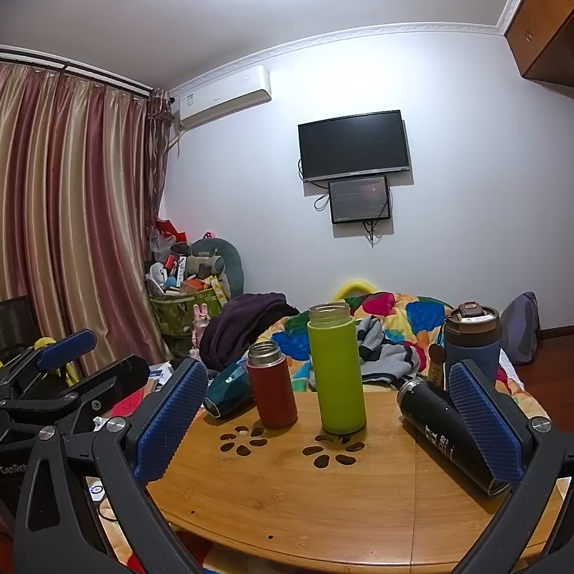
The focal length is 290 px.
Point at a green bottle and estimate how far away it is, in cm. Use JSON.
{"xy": [333, 342], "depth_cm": 34.6}
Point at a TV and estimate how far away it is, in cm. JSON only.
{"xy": [351, 146], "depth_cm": 180.7}
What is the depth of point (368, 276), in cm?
201.0
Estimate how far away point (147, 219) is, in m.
2.062
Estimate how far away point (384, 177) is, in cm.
179.9
